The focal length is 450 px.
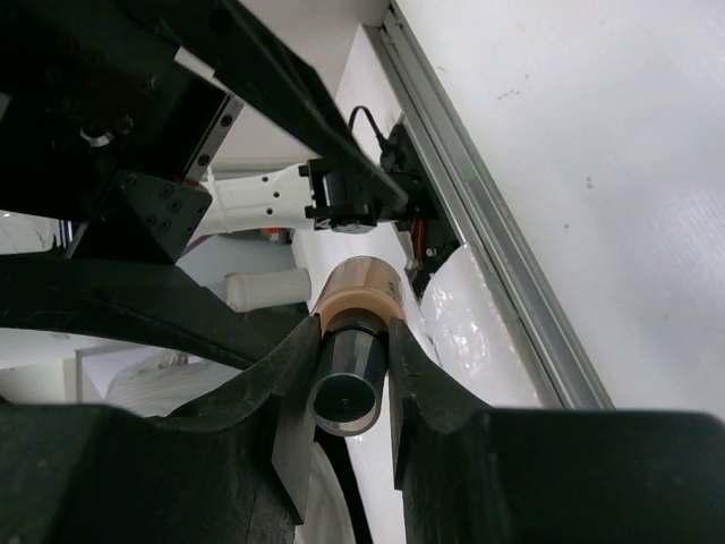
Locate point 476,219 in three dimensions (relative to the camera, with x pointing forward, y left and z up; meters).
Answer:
(0.479, -0.112, 0.054)

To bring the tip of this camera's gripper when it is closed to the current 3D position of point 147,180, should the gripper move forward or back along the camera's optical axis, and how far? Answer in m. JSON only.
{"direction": "forward", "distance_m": 0.024}

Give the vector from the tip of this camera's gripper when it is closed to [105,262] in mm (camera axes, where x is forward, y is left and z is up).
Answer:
(18, 95, 22)

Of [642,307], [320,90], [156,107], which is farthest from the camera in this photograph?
[642,307]

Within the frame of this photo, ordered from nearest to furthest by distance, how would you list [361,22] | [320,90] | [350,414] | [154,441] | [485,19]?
[154,441], [350,414], [320,90], [485,19], [361,22]

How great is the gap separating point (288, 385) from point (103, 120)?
0.391 ft

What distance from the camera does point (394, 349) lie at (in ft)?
0.36

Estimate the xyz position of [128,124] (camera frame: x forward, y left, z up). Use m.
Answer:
(0.154, 0.085, 0.051)

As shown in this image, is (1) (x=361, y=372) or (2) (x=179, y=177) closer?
(1) (x=361, y=372)

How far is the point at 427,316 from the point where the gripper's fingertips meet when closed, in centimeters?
44.2

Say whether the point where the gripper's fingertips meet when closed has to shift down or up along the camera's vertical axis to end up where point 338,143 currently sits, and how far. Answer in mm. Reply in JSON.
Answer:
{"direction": "up", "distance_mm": 61}

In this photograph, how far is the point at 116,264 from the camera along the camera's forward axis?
16.9 cm

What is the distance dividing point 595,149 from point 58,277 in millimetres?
350

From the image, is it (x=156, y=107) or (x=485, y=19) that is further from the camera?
(x=485, y=19)

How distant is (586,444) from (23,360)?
3.39 meters

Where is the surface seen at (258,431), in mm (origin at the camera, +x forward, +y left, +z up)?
(67, 17, -25)

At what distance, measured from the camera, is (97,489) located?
1.33 inches

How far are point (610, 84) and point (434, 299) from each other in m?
0.31

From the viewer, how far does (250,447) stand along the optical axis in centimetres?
6.2

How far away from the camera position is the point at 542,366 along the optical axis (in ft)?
1.36

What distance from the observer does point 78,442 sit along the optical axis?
32 millimetres

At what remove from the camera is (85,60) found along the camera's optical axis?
0.13 metres

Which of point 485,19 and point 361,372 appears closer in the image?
point 361,372

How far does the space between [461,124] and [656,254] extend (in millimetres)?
252

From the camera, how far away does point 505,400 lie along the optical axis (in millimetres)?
452

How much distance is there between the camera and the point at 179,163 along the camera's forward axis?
18.5 cm

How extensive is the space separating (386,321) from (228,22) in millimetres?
103
